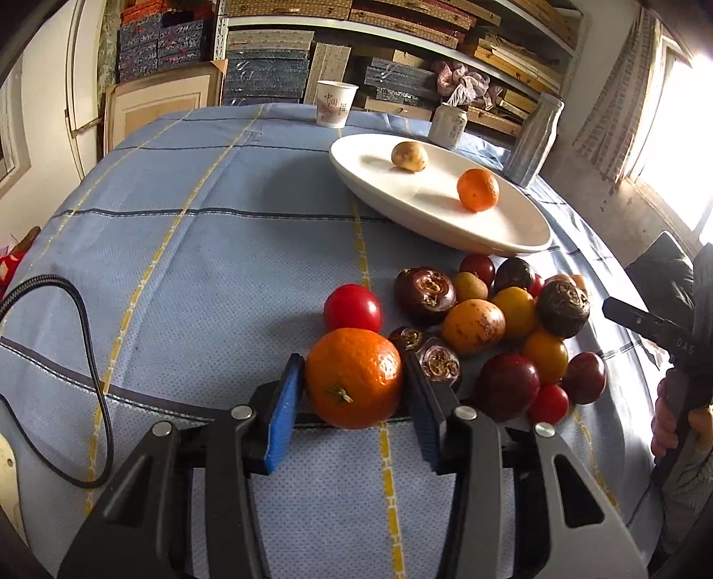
From where this photo was taken, how far away is the tall silver bottle? No need to be exact.
Approximately 37 cm.
In the real world, how wide is the orange at (352, 369)? No need to be exact.
Around 4 cm across.
Which is further into the scene, the orange at (352, 369) or the paper cup?
The more distant is the paper cup.
What's the range from the camera to the tan round fruit at (473, 324)? No need to be exact.
I'd say 14 cm.
